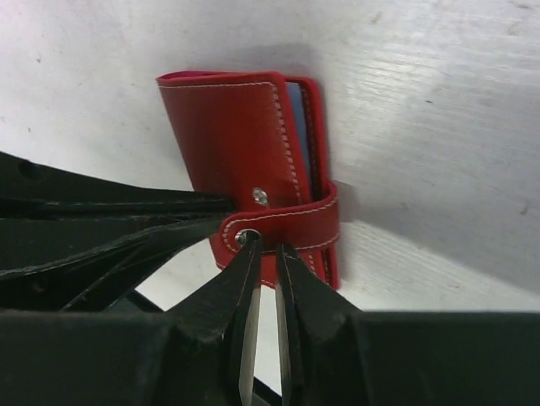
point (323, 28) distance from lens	13 cm
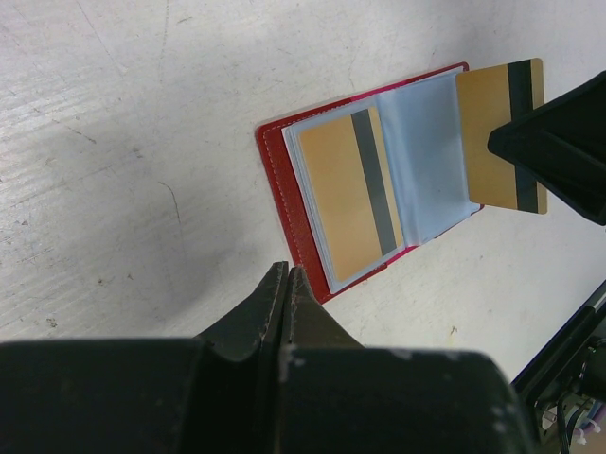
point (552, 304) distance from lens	36 cm
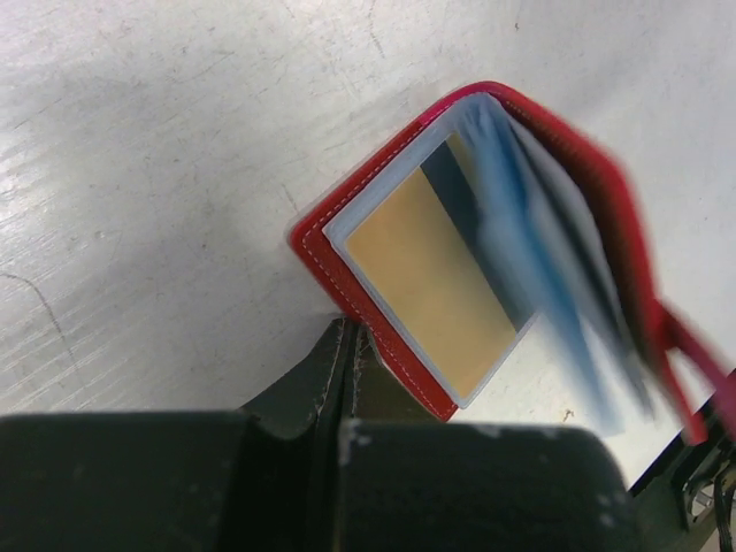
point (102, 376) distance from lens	12 cm
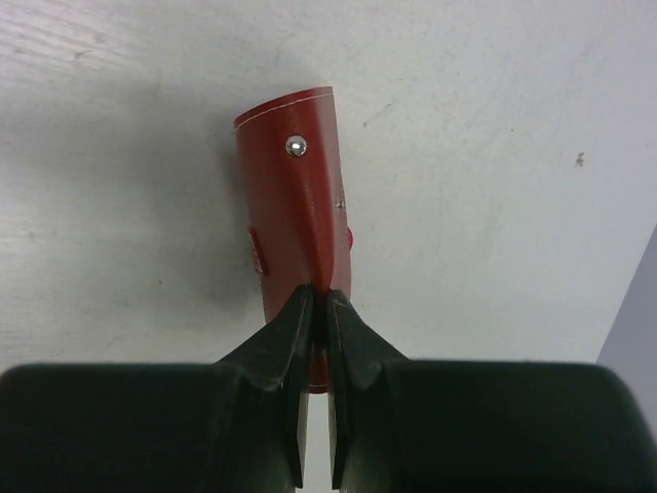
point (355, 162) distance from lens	22 cm
